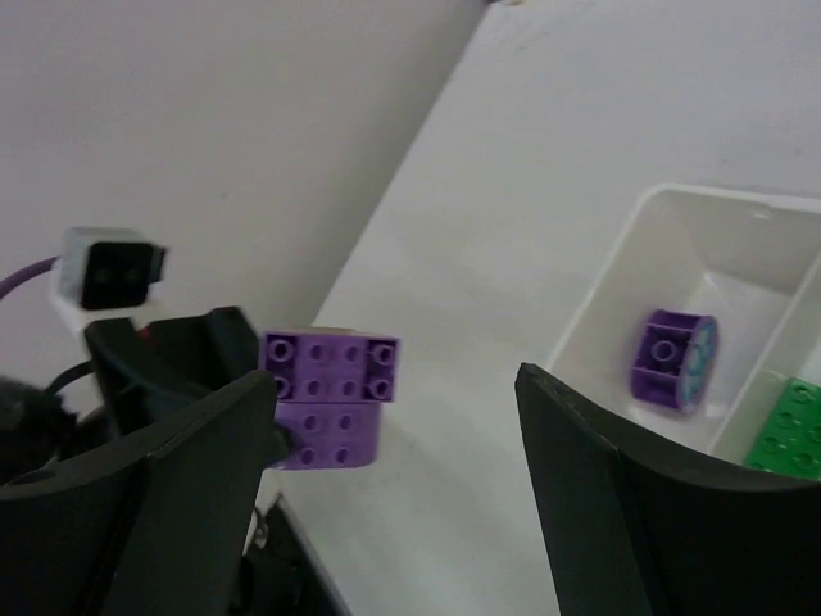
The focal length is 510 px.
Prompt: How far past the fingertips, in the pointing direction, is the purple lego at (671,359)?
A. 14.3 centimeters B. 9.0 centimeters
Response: B

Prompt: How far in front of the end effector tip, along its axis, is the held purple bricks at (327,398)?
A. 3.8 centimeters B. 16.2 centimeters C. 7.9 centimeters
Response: A

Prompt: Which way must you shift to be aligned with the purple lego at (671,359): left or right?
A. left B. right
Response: B

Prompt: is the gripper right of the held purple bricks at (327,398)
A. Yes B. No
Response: A

